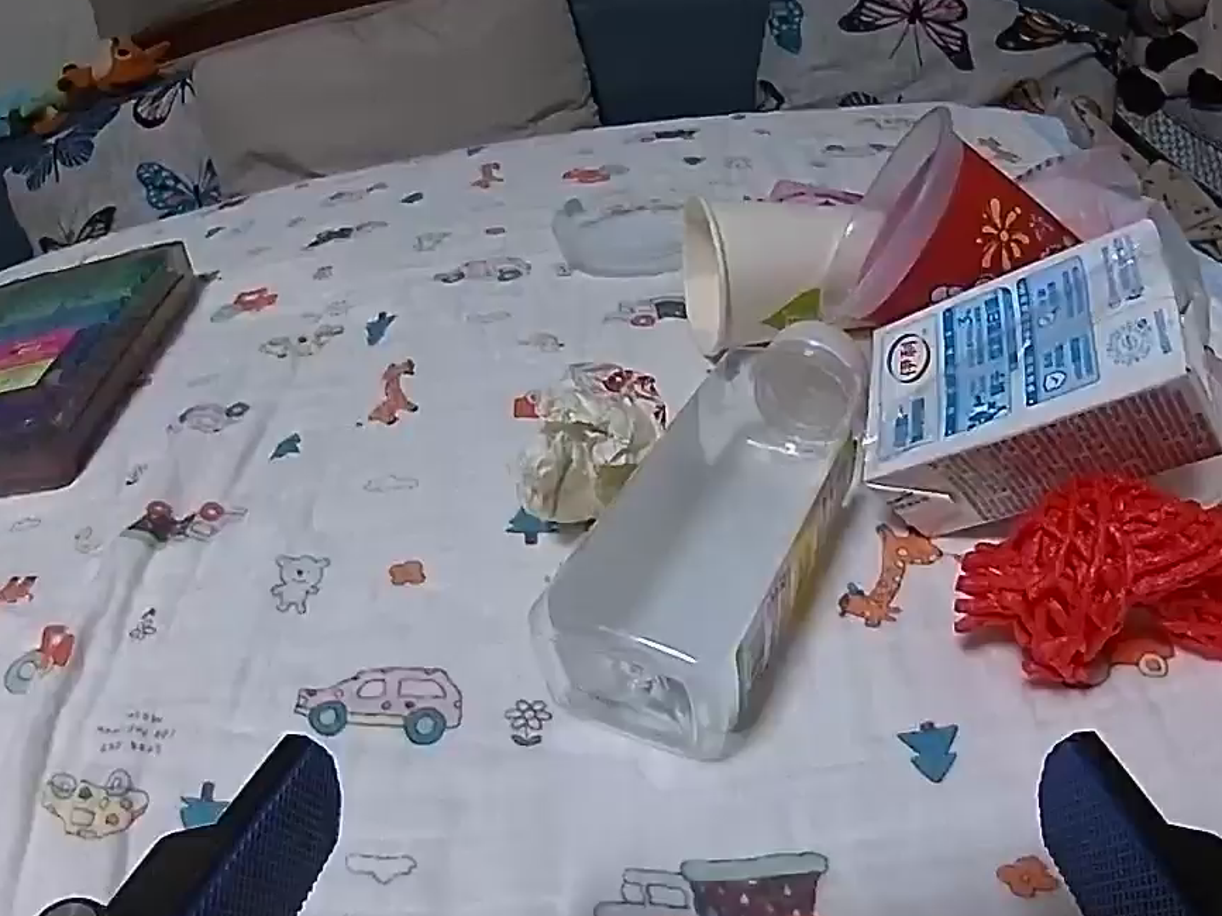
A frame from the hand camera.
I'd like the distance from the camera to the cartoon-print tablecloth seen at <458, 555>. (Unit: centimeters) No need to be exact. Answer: 29 centimeters from the camera.
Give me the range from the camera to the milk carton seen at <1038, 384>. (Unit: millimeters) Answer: Approximately 230 millimeters.
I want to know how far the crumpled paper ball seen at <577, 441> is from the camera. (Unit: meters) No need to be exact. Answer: It's roughly 0.27 meters from the lens.
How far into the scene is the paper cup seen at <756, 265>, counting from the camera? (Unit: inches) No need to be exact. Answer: Maybe 13 inches.
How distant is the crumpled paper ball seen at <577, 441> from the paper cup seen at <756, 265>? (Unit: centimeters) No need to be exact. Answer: About 12 centimeters.
